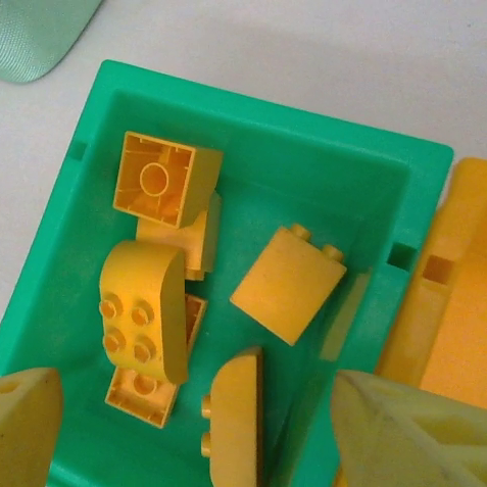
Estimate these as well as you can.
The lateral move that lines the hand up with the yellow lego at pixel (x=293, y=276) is 39 millimeters right.
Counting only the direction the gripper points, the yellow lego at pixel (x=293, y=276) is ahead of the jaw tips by 71 millimeters.
